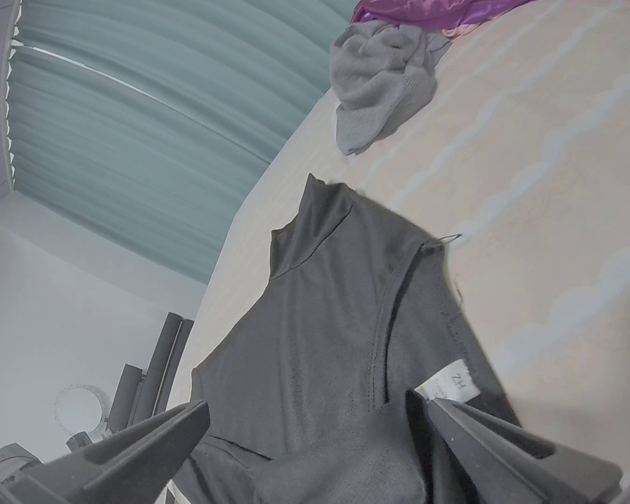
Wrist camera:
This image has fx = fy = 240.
Query: From the camera, how far is the spot at pixel column 155, row 205 in cm? Reply in plain English.
Result: Roughly 190.9 cm from the viewpoint.
Query: For this image, determine the depth of the spot at pixel column 489, row 120. Answer in cm. Reply in plain English.
Result: The spot at pixel column 489, row 120 sits about 15.6 cm away.
Query: So how far is the spot at pixel column 277, row 217 from the spot at pixel column 453, row 323 in cm? Reply in plain English.
Result: 46.2 cm or so.
Query: How far is the spot at pixel column 396, row 68 from me, looking through this camera in cm? Reply in plain English.
Result: Roughly 25.4 cm from the viewpoint.
Query: Tell me the distance between the spot at pixel column 155, row 205 and the spot at pixel column 396, row 68. Answer in cm. Reply in plain English.
Result: Around 224.6 cm.
Query: Along the viewing direction, how far away is the spot at pixel column 277, row 217 in cm? Reply in plain English.
Result: 53.4 cm.
Query: Given the spot at pixel column 162, row 292 and the spot at pixel column 324, row 384, return the one closer to the camera. Reply in plain English.
Result: It's the spot at pixel column 324, row 384.
